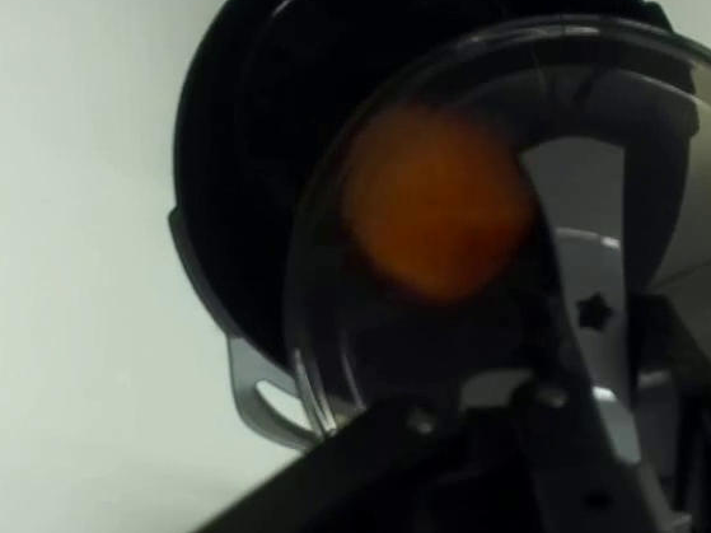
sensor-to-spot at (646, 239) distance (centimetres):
18
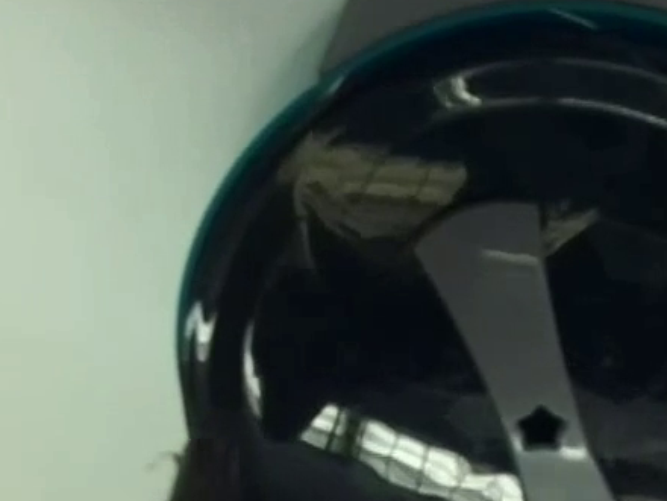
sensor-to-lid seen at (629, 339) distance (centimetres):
17
